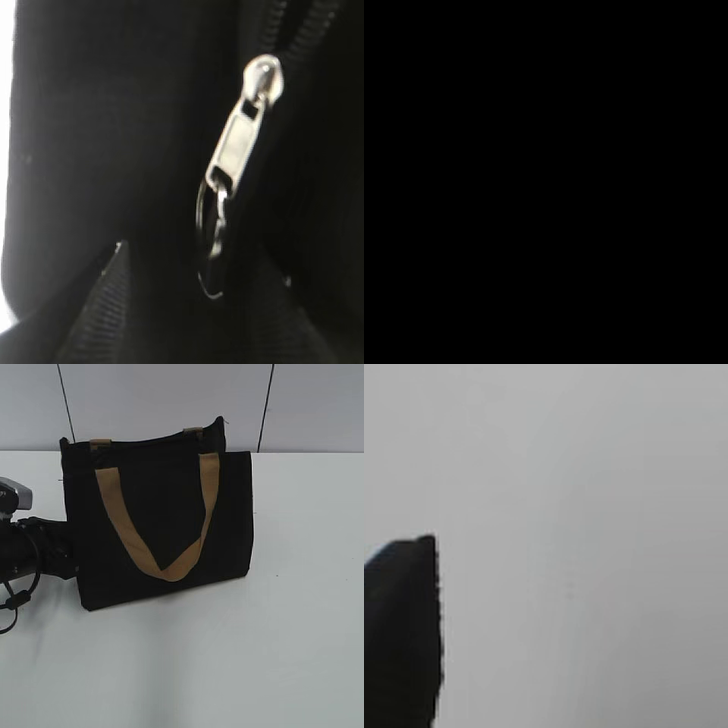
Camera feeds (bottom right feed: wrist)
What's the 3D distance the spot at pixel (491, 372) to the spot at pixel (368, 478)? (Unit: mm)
That's roughly 63 mm.
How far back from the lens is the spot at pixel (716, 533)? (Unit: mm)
That's 321 mm.
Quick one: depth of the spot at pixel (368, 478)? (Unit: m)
Depth: 0.348 m.
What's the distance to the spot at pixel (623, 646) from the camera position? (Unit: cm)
It's 31.0 cm away.
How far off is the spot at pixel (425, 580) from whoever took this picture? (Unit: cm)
About 11.3 cm.
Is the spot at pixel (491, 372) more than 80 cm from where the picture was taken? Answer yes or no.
No
